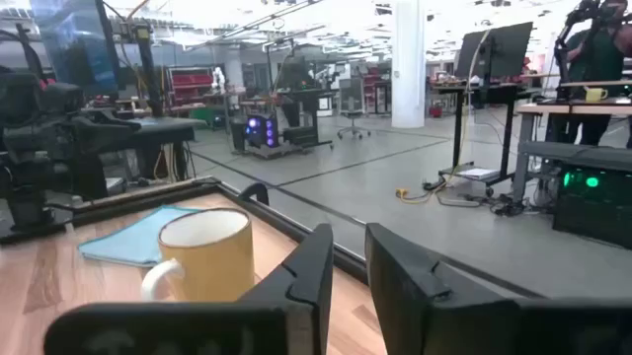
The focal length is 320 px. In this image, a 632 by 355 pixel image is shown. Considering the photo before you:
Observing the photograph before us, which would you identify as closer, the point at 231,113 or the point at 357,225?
the point at 357,225

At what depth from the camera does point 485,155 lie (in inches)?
148.83

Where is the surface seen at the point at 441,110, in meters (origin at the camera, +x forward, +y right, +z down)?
(6.004, 2.357, -1.282)

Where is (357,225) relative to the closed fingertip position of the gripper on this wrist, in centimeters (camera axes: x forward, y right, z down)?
(237.0, 30.8, 34.1)

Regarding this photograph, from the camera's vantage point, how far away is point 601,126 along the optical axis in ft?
7.415

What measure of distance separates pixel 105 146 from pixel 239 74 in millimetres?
5258

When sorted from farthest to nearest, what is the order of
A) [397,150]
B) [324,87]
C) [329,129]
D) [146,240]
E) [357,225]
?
[329,129], [324,87], [397,150], [357,225], [146,240]

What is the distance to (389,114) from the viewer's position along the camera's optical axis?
6.103 meters

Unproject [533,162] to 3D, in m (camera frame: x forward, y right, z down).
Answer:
(2.617, 1.792, -0.138)

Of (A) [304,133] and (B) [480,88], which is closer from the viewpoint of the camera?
(B) [480,88]

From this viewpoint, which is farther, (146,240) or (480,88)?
(480,88)

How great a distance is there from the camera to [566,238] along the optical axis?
212.7cm

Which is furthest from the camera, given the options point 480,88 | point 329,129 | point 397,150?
point 329,129

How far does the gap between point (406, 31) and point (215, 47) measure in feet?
10.091

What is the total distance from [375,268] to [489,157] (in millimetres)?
4155

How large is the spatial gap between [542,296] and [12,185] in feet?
6.728

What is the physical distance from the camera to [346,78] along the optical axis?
5.593 meters

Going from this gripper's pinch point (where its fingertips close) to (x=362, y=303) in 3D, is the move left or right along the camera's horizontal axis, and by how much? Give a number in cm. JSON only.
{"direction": "right", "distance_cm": 4.4}

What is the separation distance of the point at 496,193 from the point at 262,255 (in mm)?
2995

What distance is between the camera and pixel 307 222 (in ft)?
8.414

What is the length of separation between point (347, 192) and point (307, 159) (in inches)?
58.31

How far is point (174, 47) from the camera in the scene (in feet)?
16.388

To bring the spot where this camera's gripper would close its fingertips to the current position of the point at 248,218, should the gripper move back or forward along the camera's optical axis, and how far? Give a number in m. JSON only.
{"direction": "forward", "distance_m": 0.238}

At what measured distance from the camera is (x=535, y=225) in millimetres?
2323

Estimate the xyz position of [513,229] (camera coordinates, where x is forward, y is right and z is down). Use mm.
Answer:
(2295, 1420, 365)

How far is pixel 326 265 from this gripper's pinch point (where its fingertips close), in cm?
3.5

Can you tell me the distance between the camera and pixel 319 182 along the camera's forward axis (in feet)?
11.458
